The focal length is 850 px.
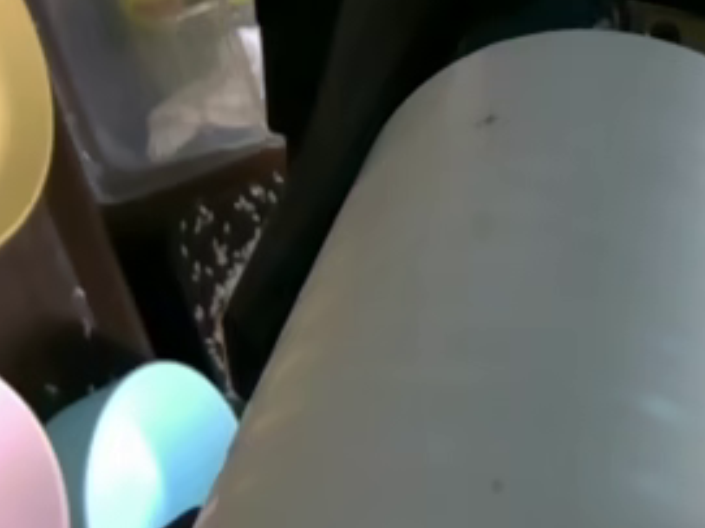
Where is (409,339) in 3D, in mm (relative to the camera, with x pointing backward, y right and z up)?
(-77, 5, -7)

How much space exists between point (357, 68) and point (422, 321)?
6.5 centimetres

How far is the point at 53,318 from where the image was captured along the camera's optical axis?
42.1 centimetres

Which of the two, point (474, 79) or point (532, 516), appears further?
point (474, 79)

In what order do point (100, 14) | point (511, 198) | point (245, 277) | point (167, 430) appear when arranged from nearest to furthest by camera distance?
point (511, 198) → point (245, 277) → point (167, 430) → point (100, 14)

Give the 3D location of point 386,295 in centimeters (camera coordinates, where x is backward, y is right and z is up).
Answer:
(-8.3, 0.4, -0.3)

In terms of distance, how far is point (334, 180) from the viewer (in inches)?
4.73

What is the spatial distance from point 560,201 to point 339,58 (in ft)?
0.206

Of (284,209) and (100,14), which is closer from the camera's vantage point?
(284,209)

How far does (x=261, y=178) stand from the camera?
0.632 meters

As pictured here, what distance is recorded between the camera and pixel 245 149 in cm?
59.7

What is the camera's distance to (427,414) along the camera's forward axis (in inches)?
2.78

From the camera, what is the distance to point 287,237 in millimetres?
116

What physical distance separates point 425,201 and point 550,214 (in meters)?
0.014

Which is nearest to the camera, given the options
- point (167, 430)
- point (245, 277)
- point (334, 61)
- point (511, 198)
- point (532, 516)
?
point (532, 516)

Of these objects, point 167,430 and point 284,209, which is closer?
point 284,209

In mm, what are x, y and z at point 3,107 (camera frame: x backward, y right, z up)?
(-408, -151, 69)

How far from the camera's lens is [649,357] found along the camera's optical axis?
7.1 centimetres

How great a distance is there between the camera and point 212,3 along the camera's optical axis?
0.507m

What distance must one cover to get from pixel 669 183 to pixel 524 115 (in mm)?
18

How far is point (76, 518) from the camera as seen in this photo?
1.203ft
